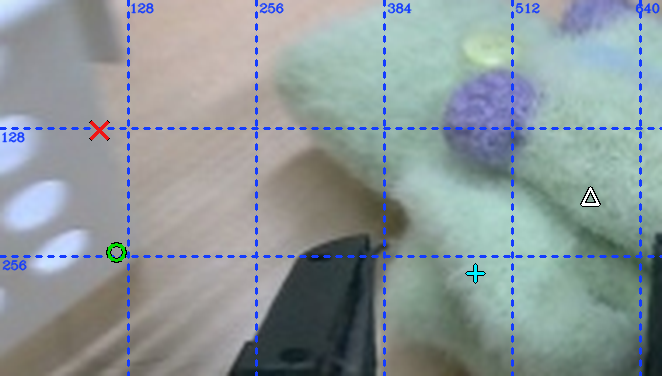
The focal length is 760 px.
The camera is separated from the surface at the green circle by 14.0 cm.
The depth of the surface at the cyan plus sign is 11.5 cm.
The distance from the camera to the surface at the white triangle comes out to 11.1 cm.
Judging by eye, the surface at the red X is 11.2 cm from the camera.
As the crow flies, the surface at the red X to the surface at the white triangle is 7.2 cm.
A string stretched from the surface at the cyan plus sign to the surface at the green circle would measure 6.5 cm.
